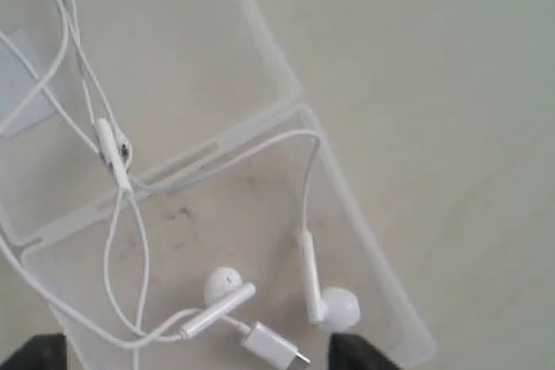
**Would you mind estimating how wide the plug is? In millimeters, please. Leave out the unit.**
11

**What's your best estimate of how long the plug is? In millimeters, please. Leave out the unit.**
25

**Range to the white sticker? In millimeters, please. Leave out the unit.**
212

